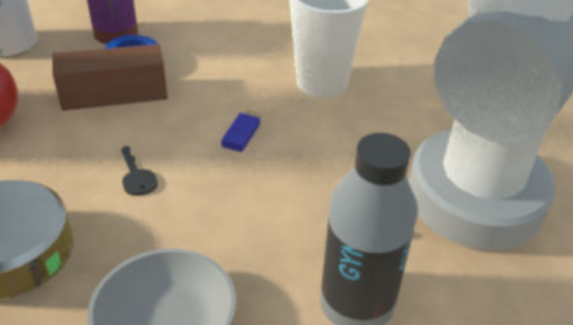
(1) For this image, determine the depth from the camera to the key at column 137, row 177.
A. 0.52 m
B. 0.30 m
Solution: A
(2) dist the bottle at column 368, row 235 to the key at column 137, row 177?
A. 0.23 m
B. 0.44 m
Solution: A
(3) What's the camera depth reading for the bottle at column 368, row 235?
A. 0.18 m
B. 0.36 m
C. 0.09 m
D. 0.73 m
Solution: B
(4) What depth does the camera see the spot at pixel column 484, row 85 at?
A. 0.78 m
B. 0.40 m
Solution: B
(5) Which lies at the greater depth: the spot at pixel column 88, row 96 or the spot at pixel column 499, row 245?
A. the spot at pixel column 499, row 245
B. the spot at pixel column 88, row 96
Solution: B
